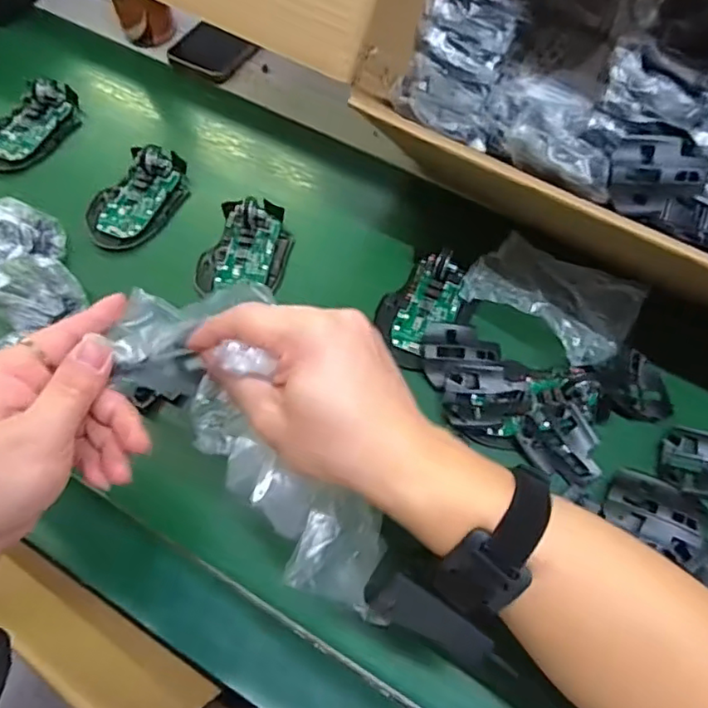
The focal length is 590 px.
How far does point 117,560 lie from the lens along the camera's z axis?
412 millimetres

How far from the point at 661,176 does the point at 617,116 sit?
0.057 meters

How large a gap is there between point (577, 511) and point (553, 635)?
0.058 m

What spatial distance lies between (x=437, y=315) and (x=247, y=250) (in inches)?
6.95

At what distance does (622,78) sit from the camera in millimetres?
429

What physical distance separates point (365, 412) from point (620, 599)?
14.0 centimetres

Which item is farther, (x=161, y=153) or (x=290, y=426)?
(x=161, y=153)

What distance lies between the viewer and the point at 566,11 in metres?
0.479

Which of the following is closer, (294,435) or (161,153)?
(294,435)

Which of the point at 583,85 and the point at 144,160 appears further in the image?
the point at 144,160

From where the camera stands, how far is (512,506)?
0.269 meters

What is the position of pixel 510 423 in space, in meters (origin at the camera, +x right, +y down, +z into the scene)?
(0.119, 0.054, 0.442)

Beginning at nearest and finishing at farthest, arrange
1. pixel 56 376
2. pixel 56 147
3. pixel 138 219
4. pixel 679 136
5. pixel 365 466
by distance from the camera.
1. pixel 365 466
2. pixel 56 376
3. pixel 679 136
4. pixel 138 219
5. pixel 56 147

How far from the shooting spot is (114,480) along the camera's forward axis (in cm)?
32.2

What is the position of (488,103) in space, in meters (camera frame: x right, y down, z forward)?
(0.104, -0.192, 0.467)

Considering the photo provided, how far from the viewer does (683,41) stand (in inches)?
18.03

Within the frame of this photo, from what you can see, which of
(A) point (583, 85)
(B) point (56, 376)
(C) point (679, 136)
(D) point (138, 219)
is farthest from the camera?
(D) point (138, 219)

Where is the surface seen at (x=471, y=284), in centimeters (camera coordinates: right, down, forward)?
(9.8, -5.6, 49.1)

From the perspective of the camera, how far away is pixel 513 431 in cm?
44.0

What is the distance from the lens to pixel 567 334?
438mm

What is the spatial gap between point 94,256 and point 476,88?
0.353 metres

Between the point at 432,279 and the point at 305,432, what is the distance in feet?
0.867

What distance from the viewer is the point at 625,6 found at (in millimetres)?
465
